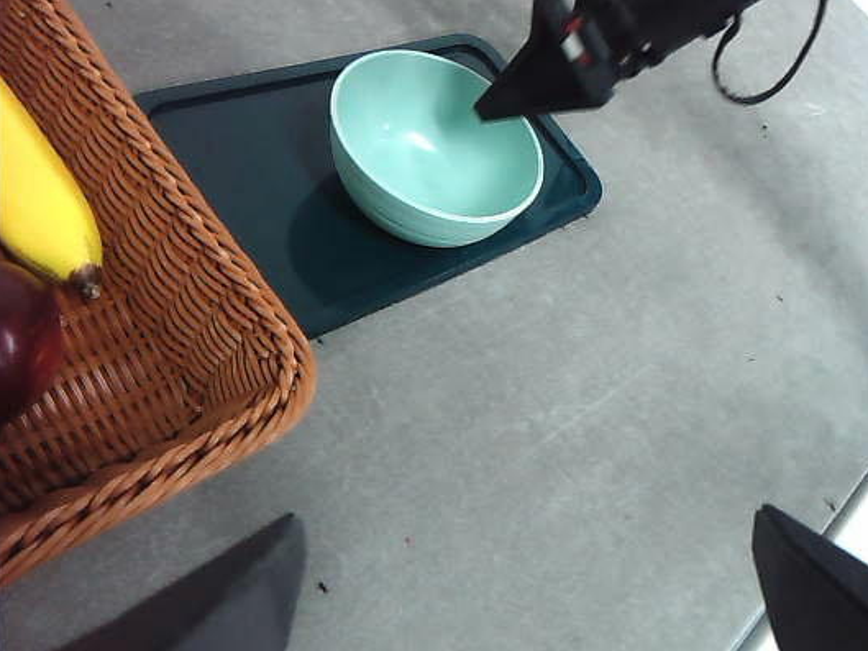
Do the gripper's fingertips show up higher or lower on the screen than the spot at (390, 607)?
higher
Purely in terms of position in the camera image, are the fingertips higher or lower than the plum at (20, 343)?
lower
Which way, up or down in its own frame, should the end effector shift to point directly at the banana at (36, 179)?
up
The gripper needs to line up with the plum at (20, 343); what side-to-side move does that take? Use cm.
left by 18.3 cm
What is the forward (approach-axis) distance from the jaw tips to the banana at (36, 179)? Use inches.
~7.9 in
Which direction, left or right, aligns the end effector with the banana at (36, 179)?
left
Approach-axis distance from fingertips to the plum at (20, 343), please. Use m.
~0.145 m
